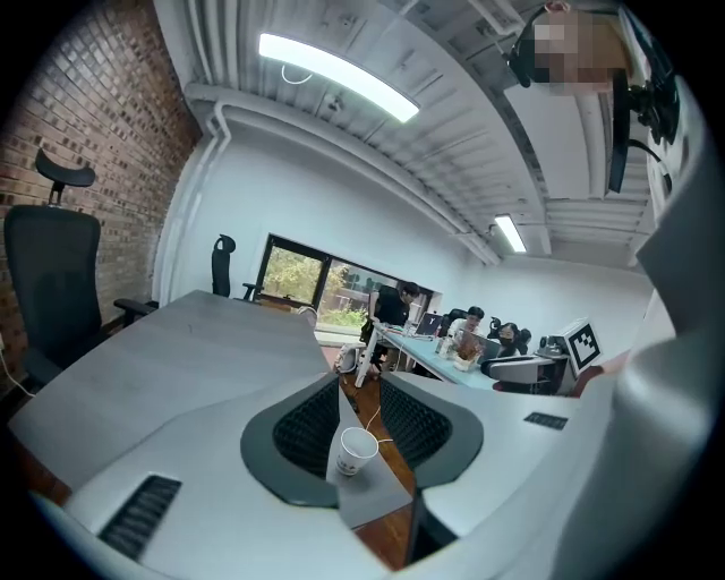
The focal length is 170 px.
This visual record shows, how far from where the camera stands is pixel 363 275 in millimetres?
2837

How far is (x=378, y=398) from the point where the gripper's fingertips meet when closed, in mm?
1840

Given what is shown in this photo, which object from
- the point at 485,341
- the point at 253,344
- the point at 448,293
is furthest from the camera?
the point at 448,293

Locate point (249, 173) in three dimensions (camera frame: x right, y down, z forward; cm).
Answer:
(-128.6, -136.5, 164.2)

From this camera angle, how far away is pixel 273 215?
1903 mm

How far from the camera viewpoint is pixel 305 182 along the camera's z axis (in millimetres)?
1979

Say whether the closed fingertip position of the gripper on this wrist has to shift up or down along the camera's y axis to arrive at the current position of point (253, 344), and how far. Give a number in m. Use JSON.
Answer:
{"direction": "down", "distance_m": 0.184}

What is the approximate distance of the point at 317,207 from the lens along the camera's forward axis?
6.984ft

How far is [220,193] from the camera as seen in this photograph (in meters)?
1.537

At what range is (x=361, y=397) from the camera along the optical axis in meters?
1.526

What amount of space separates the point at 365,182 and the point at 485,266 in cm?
346.0

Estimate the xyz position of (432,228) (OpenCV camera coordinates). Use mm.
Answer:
(1516, -1171, 3152)

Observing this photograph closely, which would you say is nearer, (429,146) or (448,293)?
(429,146)

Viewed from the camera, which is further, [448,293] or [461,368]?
[448,293]

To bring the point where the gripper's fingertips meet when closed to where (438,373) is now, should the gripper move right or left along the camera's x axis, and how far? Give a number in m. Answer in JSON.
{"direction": "right", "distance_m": 0.517}

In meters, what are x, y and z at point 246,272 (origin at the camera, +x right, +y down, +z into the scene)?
(-1.371, -0.177, 1.915)

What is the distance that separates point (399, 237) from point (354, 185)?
114.3 centimetres

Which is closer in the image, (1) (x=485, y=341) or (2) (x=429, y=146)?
(1) (x=485, y=341)

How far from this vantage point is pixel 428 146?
1.703 meters

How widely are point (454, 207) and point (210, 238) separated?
386.8 cm

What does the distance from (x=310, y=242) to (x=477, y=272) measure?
3.945 metres

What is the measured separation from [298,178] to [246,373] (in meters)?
2.267

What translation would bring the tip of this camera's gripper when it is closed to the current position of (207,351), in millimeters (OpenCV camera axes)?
(-509, 167, 338)

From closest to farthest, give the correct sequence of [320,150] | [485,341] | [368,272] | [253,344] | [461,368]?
[253,344] → [461,368] → [485,341] → [320,150] → [368,272]

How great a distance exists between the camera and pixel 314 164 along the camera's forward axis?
6.458ft

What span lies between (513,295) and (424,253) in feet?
7.335

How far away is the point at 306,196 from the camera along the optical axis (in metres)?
2.026
